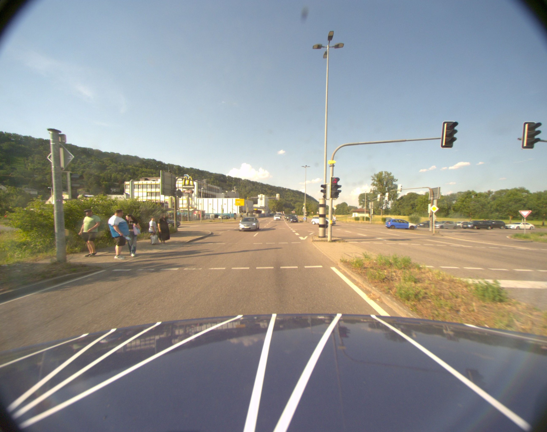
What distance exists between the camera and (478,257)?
8.21m

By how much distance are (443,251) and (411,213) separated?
46.7m

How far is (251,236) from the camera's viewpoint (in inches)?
602

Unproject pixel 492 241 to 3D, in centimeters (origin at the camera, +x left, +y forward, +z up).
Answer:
(-1681, 1481, -182)

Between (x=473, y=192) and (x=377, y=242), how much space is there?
57.2 m

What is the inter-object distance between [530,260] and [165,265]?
14571 mm

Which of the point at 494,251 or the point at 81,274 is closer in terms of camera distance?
the point at 81,274

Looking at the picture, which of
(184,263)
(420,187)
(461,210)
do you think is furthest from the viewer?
(461,210)

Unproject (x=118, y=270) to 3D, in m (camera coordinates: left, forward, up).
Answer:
(5.00, 6.15, -1.69)

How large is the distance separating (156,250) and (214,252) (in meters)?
2.99

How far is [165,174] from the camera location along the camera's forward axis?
58.5ft

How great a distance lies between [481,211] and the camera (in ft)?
154

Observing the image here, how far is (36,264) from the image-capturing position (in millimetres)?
6412

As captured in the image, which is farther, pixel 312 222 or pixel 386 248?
pixel 312 222

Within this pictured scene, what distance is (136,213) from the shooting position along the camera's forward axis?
12.3 metres

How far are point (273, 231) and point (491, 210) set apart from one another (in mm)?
59410

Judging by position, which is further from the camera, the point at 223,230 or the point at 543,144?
the point at 223,230

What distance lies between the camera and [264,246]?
10247 millimetres

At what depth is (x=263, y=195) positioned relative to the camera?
43673 millimetres

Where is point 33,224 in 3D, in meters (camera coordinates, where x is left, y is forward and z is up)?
(9.11, 7.26, -0.26)

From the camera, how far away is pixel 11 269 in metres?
5.58

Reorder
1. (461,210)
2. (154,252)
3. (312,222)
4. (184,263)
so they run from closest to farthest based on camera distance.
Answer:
1. (184,263)
2. (154,252)
3. (312,222)
4. (461,210)

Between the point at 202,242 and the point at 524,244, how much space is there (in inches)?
877
